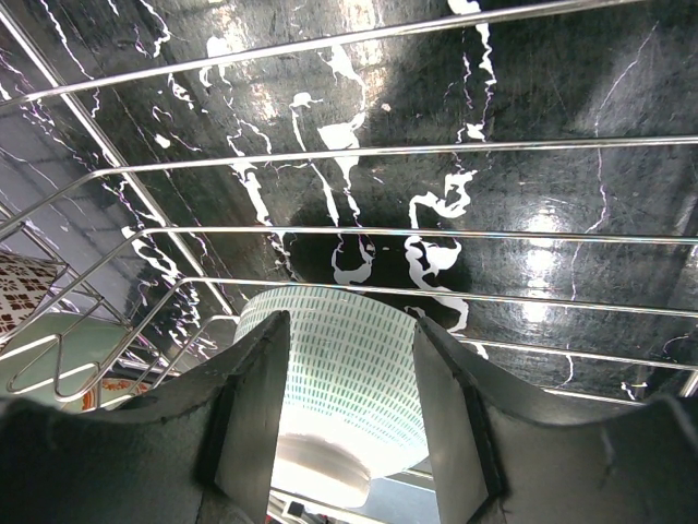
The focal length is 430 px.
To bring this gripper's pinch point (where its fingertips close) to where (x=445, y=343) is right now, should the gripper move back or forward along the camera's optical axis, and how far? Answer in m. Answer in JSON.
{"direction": "back", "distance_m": 0.038}

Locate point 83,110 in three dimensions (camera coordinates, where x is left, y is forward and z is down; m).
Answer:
(0.113, 0.177, -0.065)

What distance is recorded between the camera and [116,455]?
1.84 inches

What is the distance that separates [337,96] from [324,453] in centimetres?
13.0

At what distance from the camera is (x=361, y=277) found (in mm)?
205

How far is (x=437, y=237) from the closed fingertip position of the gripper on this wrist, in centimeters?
5.1

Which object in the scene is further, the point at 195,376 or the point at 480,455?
the point at 195,376

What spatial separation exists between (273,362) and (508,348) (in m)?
0.138

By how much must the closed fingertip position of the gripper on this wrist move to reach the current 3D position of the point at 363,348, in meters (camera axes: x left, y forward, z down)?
(-0.006, 0.015, 0.012)

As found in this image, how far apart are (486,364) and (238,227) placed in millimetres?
144

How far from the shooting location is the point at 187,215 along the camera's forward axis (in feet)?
0.692

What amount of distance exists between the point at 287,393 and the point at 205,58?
0.396ft

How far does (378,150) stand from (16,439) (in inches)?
5.05

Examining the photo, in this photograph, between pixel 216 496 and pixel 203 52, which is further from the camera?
pixel 203 52

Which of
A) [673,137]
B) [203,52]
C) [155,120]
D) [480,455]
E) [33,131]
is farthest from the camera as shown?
[33,131]

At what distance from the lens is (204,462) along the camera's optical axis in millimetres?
65

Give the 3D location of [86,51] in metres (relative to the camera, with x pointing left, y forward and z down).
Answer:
(0.096, 0.153, -0.078)

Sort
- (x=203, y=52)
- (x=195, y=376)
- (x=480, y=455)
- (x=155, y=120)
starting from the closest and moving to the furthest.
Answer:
1. (x=480, y=455)
2. (x=195, y=376)
3. (x=203, y=52)
4. (x=155, y=120)

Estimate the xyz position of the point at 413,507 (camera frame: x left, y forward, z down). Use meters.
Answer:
(-0.074, 0.516, 0.292)

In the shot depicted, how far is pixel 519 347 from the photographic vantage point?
0.207m

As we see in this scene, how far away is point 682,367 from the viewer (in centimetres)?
18.0

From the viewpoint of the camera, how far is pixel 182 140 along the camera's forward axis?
0.172m

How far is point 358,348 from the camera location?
0.164m

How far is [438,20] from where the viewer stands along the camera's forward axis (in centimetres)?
10.9

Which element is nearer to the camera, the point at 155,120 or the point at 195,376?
the point at 195,376

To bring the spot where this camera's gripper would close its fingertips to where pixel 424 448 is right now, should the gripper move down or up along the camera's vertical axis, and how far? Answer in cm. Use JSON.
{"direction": "down", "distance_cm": 5.9}
